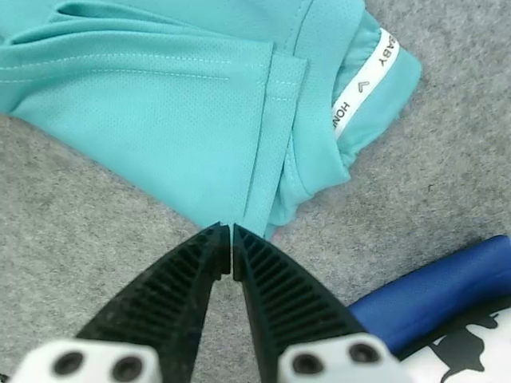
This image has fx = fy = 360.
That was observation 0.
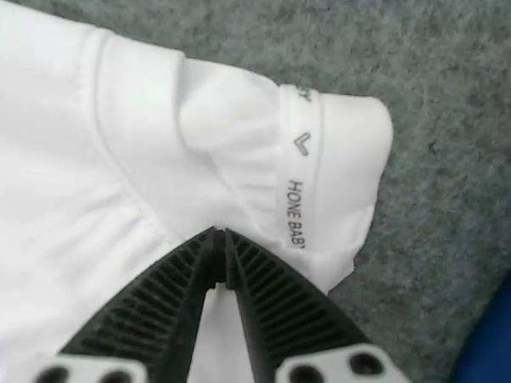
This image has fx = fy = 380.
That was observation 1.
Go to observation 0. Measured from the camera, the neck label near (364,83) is six inches away.
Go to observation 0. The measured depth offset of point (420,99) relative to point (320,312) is three inches.
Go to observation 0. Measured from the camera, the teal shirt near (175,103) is six inches away.
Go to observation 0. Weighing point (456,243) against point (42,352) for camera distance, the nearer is point (42,352).
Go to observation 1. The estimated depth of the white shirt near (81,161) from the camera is five inches.
